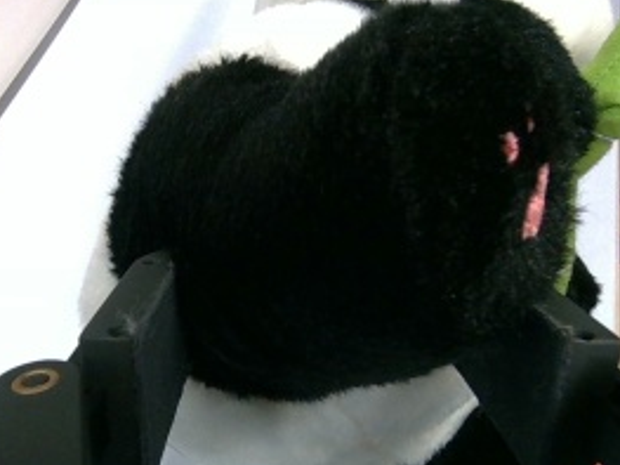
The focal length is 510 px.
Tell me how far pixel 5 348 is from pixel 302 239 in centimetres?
17.9

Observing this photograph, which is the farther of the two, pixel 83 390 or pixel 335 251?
pixel 335 251

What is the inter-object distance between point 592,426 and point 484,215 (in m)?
0.035

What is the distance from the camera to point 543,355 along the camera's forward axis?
7.6 cm

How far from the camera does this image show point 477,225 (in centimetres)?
6.8

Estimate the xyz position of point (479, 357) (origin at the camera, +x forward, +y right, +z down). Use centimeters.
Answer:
(9.5, 3.1, 2.3)

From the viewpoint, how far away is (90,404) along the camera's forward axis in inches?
2.64

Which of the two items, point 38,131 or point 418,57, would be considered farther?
point 38,131

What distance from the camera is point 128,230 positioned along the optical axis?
0.106 metres

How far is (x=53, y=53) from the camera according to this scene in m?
0.270

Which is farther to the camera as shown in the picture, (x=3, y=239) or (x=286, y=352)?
(x=3, y=239)

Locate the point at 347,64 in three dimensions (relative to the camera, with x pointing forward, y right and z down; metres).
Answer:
(0.069, 0.005, -0.022)

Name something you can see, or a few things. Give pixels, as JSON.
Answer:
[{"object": "toy panda", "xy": [368, 204]}]

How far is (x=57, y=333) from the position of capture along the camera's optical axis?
20.6 centimetres

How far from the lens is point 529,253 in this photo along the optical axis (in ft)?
0.235

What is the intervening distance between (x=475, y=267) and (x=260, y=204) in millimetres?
33

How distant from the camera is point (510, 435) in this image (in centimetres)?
8.3

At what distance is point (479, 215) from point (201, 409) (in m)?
0.079
